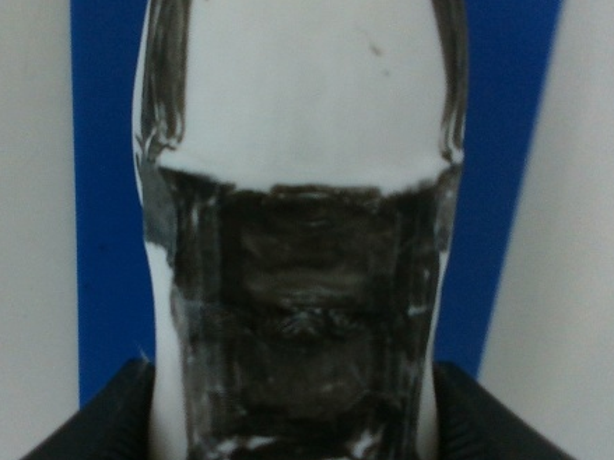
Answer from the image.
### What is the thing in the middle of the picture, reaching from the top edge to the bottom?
It is a shiny object with a pale upper part and a dark lower part, but exactly what it is isn't clear.

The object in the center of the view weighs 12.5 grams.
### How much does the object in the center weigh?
The object in the center weighs 12.5 grams.

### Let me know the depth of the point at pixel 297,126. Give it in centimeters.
8.0

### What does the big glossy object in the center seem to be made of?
Possibly shiny plastic or glass

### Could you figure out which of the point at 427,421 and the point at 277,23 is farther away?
point at 427,421

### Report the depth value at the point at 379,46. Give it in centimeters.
8.1

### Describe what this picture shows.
A blurry close-up shows a glossy black and white object in front of a wide blue band with pale areas on both sides, and dark shapes that are probably gripper fingers at the bottom corners.

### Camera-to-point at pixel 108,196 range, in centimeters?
14.1

